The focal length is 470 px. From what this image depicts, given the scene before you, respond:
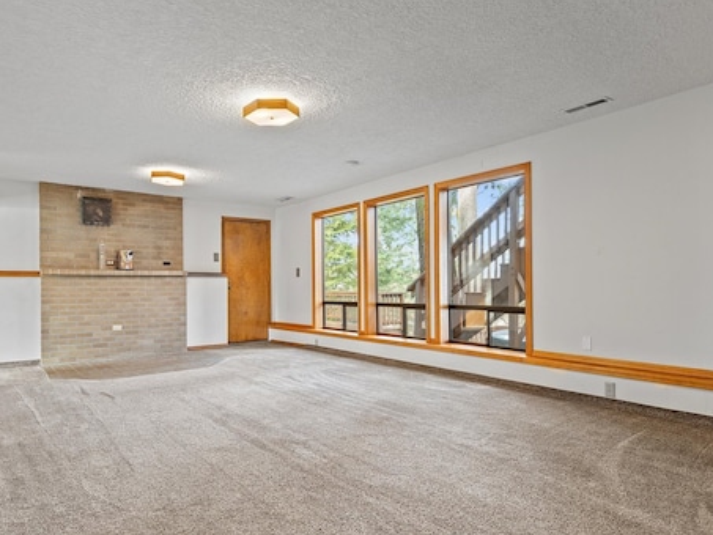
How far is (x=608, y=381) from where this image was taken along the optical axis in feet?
14.7

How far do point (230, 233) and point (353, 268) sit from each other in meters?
2.50

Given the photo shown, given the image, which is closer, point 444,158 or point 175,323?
point 444,158

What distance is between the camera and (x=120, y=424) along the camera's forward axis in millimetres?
3489

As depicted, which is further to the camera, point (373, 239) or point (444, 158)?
point (373, 239)

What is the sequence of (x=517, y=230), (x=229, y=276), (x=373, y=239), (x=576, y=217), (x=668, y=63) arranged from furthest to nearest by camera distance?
(x=229, y=276) → (x=373, y=239) → (x=517, y=230) → (x=576, y=217) → (x=668, y=63)

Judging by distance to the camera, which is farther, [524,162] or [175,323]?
[175,323]

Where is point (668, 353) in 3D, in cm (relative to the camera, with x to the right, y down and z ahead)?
(256, 72, 417)

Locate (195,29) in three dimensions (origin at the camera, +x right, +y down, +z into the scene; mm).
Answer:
(-969, -1427, 2804)

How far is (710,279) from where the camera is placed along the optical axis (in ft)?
13.0

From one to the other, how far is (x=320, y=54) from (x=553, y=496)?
2.95m

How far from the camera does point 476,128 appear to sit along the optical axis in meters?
4.88

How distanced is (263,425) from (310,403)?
2.53ft

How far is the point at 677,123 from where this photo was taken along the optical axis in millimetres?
4174

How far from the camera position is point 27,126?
14.1 feet

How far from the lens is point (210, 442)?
3.10 meters

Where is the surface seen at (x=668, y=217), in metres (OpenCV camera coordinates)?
(2.57, -0.41, 4.22)

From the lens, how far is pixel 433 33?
3.02m

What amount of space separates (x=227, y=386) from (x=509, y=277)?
11.6 feet

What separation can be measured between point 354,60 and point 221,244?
594cm

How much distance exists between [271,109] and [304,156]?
186 cm

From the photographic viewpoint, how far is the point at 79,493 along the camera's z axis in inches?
90.8

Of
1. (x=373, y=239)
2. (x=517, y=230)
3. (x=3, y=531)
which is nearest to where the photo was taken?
(x=3, y=531)
